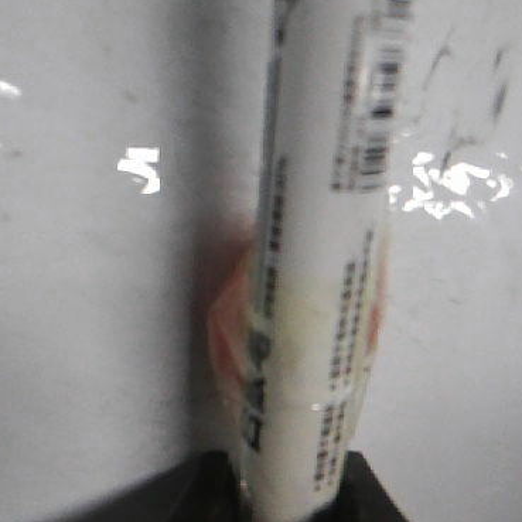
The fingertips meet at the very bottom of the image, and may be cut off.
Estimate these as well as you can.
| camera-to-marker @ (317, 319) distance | 4 inches. |
